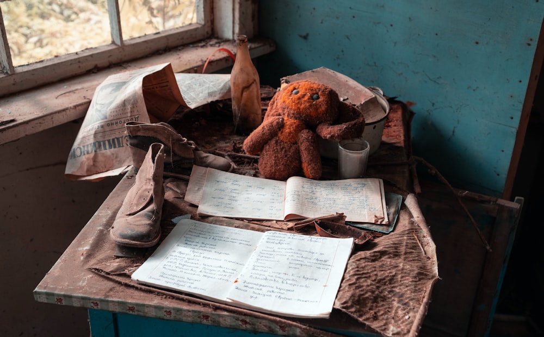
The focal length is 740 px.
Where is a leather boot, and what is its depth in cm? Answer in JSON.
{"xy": [172, 149], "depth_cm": 141.0}
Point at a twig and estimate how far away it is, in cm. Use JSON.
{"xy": [457, 197], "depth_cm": 150.0}
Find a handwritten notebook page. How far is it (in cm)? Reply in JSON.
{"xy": [199, 259], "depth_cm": 120.8}
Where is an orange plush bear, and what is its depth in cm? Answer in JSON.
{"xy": [301, 129], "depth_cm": 140.2}
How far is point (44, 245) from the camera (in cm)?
164.5
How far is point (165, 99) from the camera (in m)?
1.571
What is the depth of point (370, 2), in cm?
171.7
